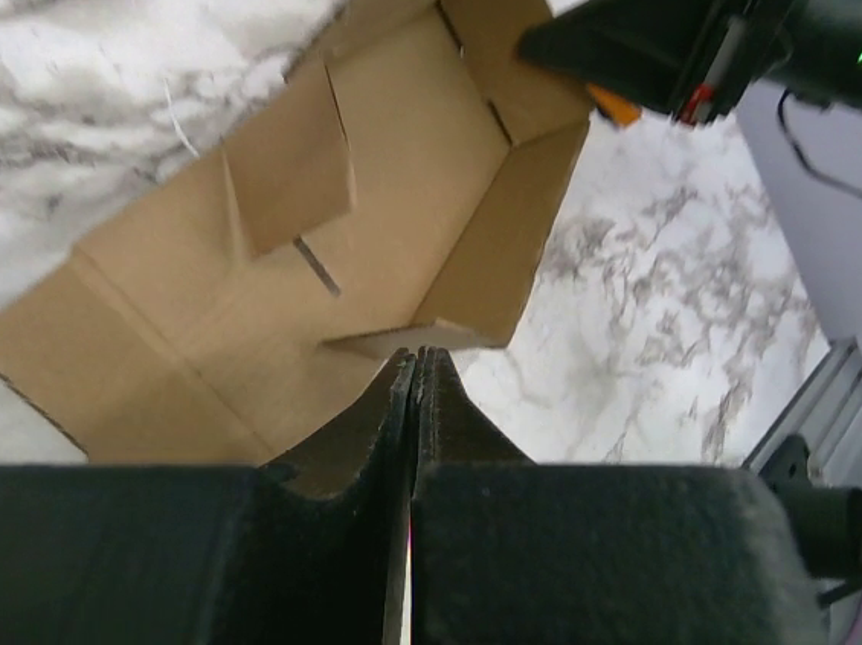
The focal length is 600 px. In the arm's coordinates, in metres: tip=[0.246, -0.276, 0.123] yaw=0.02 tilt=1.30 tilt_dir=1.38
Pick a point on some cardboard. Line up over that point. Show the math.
Cardboard: at (373, 217)
Where the gripper would land: (251, 416)
Offset right in the picture ≈ 0.022 m
Offset up in the picture ≈ 0.073 m
Picture right, in the arm's axes = (cos(yaw), sin(yaw)) = (cos(0.02), sin(0.02)) = (1.000, 0.020)
Picture up, in the arm's axes = (-sin(yaw), cos(yaw)) = (-0.020, 1.000)
Move = offset right × picture right + offset up × picture up = 0.022 × (1.000, 0.020) + 0.073 × (-0.020, 1.000) = (0.021, 0.073) m
Goal = tip + move = (0.246, -0.276) + (0.021, 0.073) = (0.267, -0.203) m
Length of the move = √(0.021² + 0.073²) = 0.076 m
Already lined up (within 0.02 m)? 0.076 ≥ 0.02, so no
